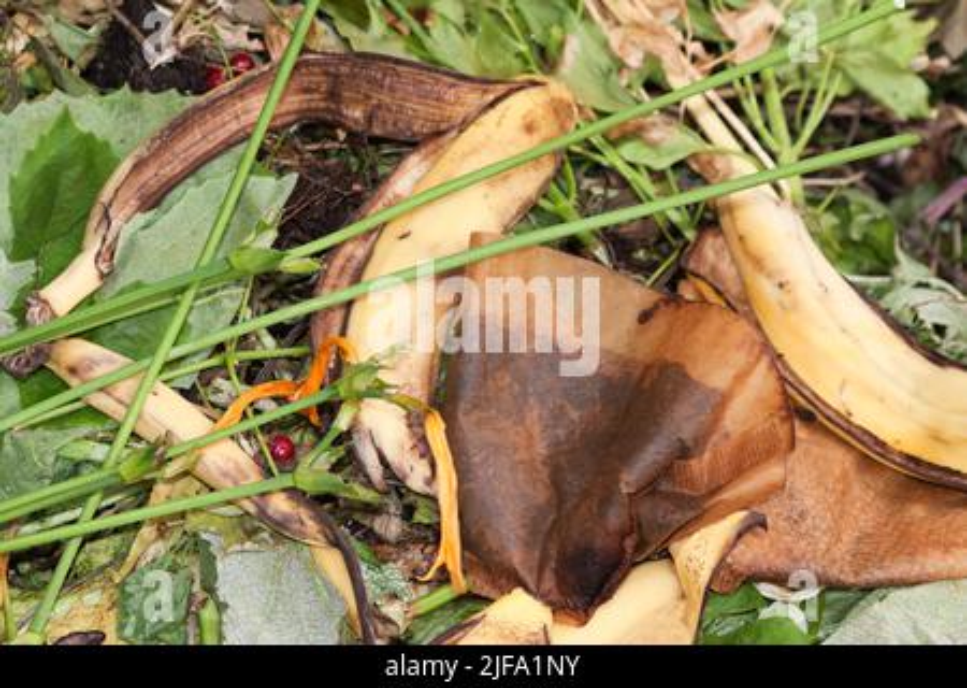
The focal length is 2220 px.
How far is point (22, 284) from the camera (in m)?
0.680
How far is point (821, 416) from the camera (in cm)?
70.7
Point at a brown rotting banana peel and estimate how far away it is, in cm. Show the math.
Position in the image: (437, 241)
Edge pixels: (364, 461), (531, 87)
Size in the image = √((531 - 364)² + (461 - 87)²) = 410 px
Physical size ≈ 13.0 cm
Depth = focal length · physical size / size in the image = 2220 · 13.0 / 410 = 70.4 cm
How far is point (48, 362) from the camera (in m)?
0.670
